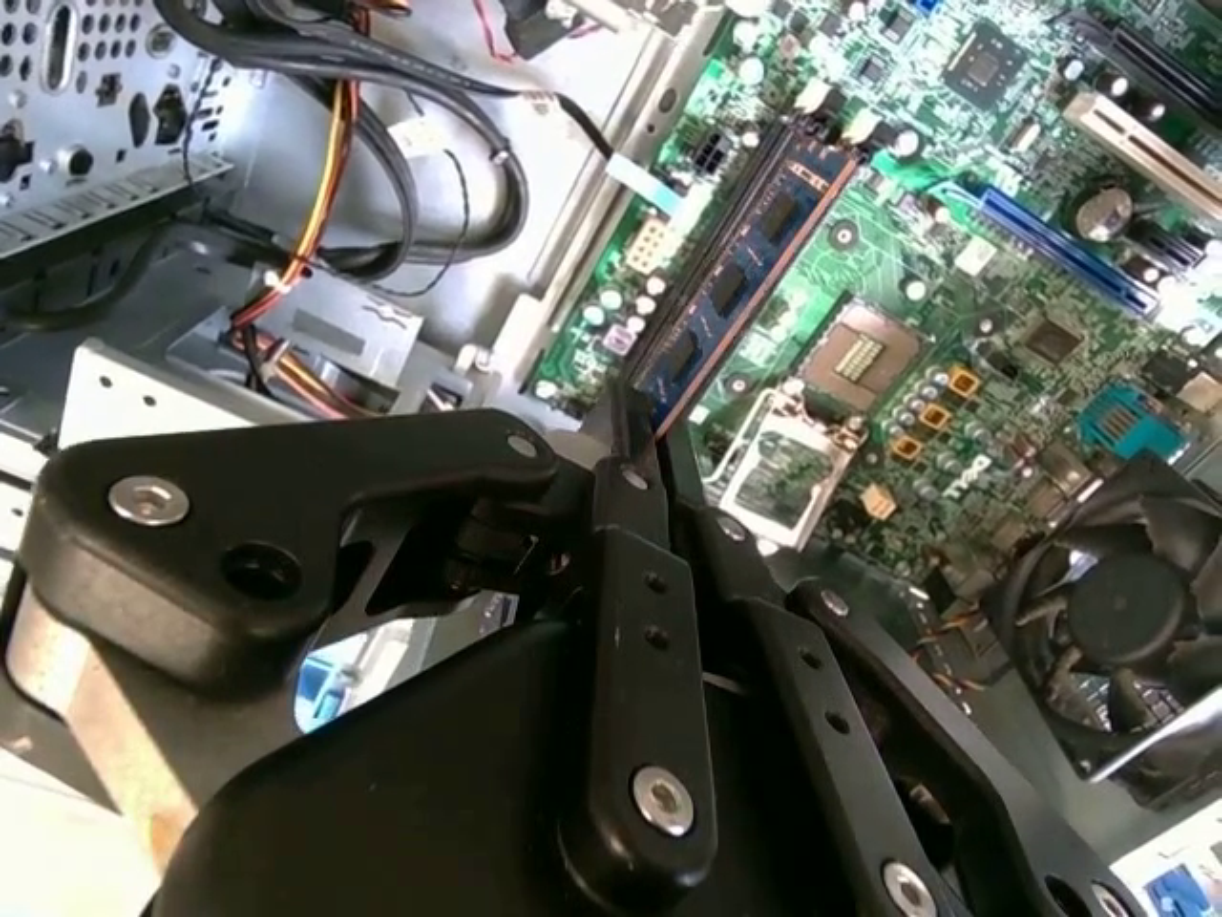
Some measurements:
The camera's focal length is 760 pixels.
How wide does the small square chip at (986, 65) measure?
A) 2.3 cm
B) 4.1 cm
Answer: A
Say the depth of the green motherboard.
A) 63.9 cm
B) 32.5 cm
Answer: B
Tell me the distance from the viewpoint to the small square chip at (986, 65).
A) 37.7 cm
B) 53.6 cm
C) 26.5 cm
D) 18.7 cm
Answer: C
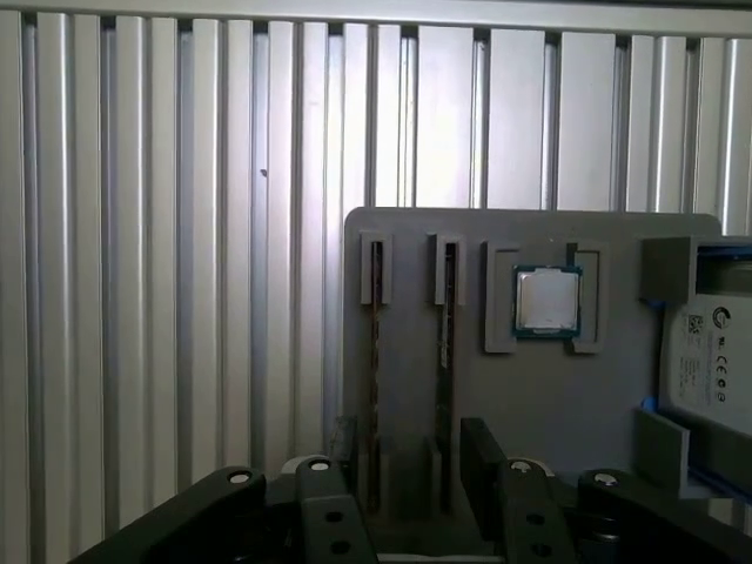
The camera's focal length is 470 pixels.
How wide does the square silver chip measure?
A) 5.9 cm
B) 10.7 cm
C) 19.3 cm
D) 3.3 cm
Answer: D
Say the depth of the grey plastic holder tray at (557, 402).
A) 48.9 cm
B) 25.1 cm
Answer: B
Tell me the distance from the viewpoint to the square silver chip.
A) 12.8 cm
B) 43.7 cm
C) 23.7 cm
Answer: C
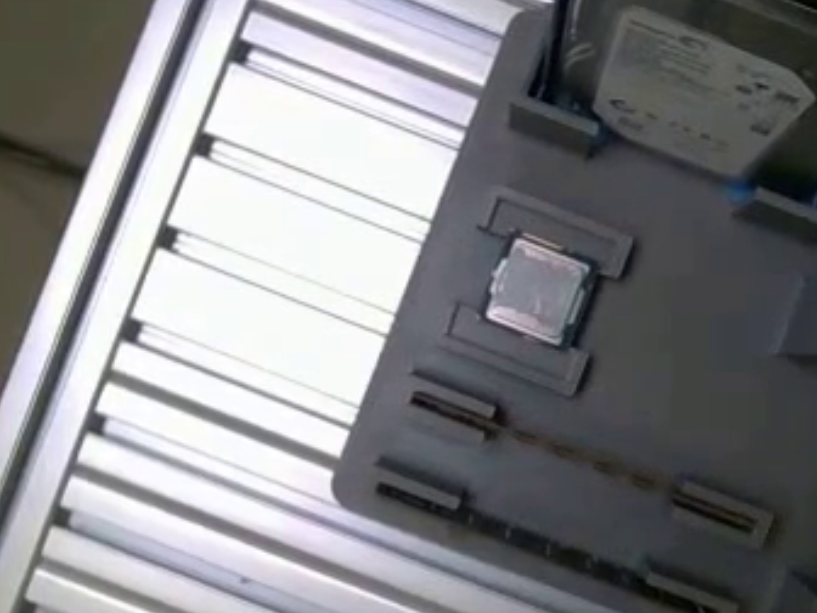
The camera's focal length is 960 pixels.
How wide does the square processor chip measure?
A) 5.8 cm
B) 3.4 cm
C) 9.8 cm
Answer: B
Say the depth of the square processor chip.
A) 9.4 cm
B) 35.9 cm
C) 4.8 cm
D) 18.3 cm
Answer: B
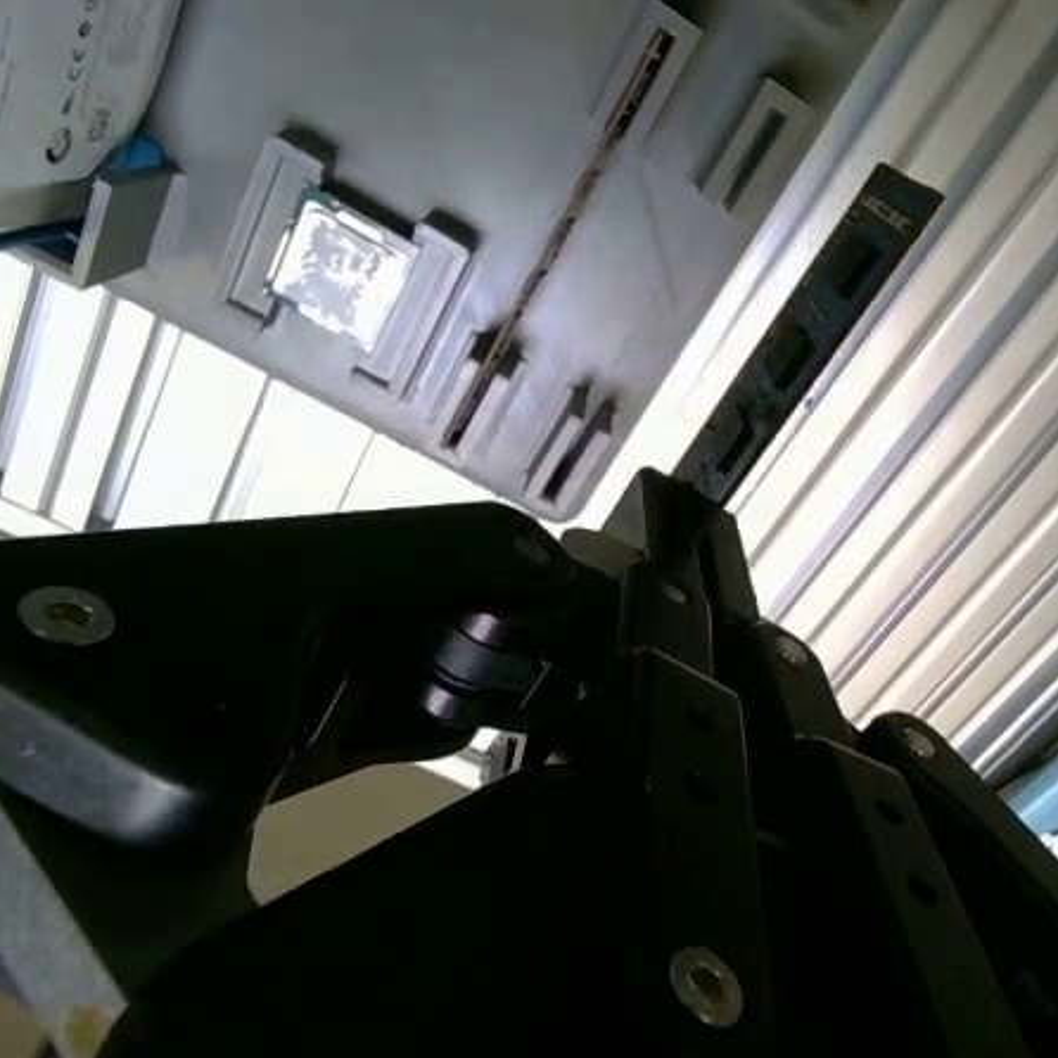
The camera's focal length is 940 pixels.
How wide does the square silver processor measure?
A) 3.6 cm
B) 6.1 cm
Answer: A
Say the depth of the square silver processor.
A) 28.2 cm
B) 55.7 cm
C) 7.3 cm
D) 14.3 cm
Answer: A
